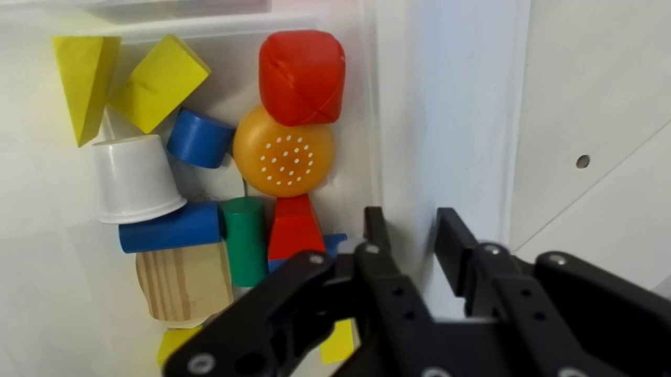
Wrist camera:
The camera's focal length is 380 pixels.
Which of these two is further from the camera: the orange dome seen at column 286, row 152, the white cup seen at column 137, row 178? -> The orange dome.
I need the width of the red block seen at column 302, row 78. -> 0.05 m.
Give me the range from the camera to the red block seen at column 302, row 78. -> 0.21 m.
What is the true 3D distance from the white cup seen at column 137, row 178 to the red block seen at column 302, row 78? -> 0.11 m.
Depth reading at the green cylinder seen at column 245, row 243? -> 0.27 m.
